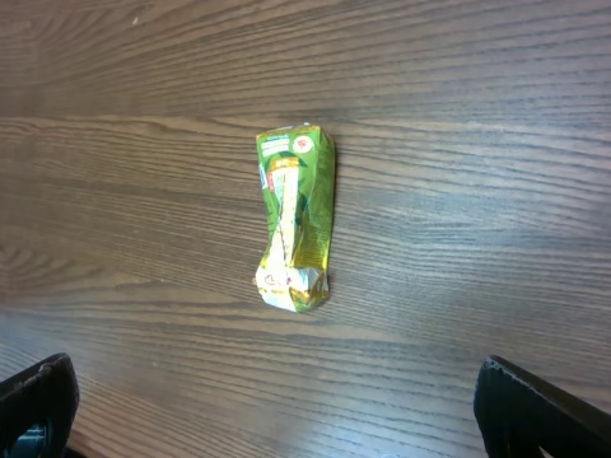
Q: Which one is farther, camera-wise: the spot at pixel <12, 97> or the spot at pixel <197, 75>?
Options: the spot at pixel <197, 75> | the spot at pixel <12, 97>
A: the spot at pixel <12, 97>
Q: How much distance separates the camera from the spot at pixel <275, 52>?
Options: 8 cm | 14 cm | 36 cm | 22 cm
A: 36 cm
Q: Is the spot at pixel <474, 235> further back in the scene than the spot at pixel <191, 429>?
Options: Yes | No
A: No
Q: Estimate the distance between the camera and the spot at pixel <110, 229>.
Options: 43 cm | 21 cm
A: 43 cm
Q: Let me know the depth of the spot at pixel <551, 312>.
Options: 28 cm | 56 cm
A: 28 cm
